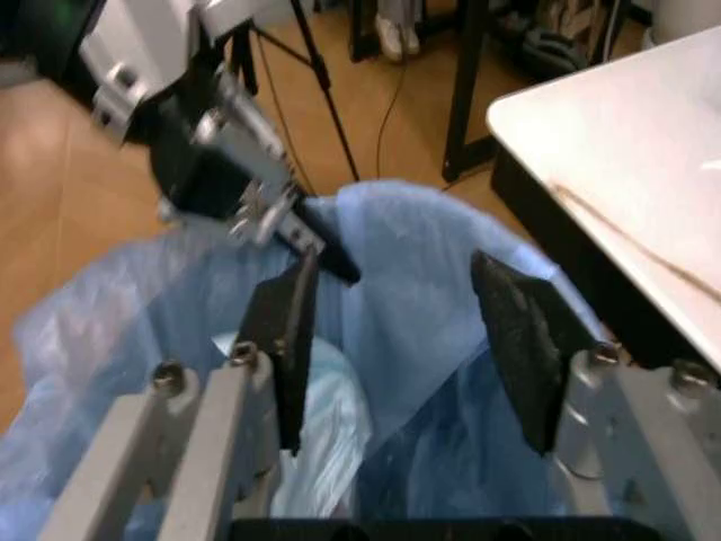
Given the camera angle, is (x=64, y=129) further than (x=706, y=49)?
Yes

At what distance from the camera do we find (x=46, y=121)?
1663mm

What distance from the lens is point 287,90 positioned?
181.6cm

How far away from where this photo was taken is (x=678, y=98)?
29.5 centimetres

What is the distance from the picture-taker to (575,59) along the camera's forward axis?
1589 millimetres

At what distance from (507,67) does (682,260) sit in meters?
1.952

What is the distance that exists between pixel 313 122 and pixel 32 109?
1.344m

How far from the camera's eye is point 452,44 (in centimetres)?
209.5

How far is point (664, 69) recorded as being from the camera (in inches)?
12.61

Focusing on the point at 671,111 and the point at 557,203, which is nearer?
the point at 557,203

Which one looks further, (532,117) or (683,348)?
(532,117)

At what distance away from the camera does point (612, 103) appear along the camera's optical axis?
293mm

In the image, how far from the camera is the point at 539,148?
10.41 inches

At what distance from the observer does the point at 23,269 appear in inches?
47.44

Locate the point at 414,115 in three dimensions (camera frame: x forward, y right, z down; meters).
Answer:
(1.717, 0.275, -0.561)

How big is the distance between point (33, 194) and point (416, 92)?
167.5cm

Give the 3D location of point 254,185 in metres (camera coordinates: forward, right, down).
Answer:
(0.198, -0.055, -0.036)

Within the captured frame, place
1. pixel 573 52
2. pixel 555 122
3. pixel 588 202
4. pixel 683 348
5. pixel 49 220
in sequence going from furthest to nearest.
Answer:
1. pixel 573 52
2. pixel 49 220
3. pixel 555 122
4. pixel 588 202
5. pixel 683 348

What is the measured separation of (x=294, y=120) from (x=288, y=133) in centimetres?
9.5

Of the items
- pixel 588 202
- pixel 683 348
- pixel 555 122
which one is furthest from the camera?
pixel 555 122

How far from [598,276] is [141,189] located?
1.596 meters

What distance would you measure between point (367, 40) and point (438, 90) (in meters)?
0.442

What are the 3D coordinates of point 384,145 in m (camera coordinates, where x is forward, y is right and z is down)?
(1.583, 0.126, -0.417)
